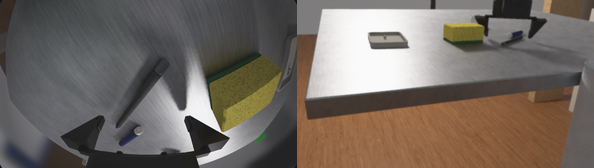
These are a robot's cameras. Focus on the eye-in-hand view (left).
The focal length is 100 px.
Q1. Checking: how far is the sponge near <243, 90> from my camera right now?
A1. 2.4 inches

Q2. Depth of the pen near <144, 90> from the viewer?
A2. 3.8 inches

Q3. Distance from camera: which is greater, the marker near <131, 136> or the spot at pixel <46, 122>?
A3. The spot at pixel <46, 122>

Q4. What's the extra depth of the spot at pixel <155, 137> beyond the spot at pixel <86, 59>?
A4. 3.3 inches

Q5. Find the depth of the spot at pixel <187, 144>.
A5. 7.7 inches

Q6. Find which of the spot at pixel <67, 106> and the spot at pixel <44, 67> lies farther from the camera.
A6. The spot at pixel <67, 106>

